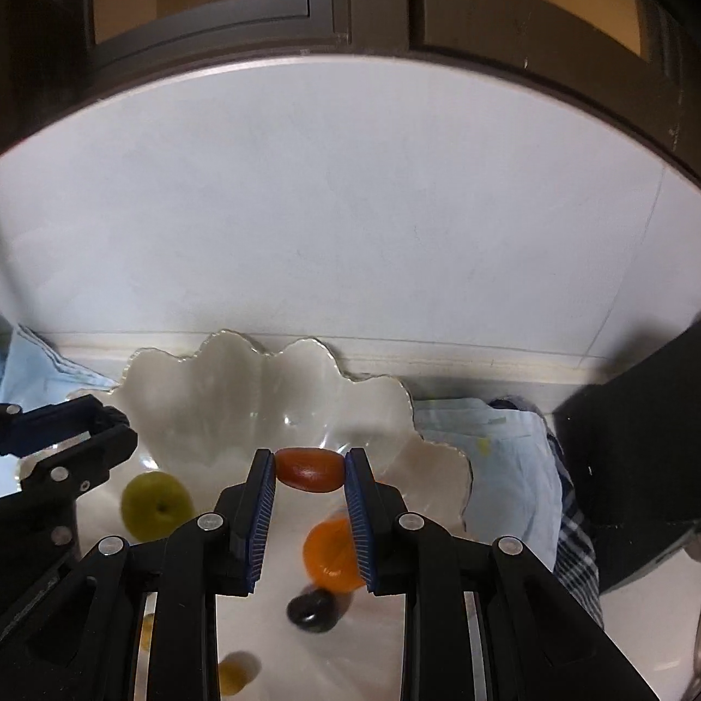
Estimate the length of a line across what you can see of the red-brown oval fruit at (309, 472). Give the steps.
Actual size ≈ 1.7 cm
Opposite edges: (309, 447), (309, 492)
Size in the image = 492 - 447 = 45 px
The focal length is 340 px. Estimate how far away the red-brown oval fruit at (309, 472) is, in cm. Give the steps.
Depth = focal length · actual size / size in the image = 340 · 1.7 / 45 = 12.8 cm
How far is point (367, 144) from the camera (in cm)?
14.1
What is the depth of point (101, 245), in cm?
19.6
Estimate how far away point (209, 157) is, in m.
0.152
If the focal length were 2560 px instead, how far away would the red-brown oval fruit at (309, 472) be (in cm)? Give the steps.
Depth = focal length · actual size / size in the image = 2560 · 1.7 / 45 = 96.7 cm
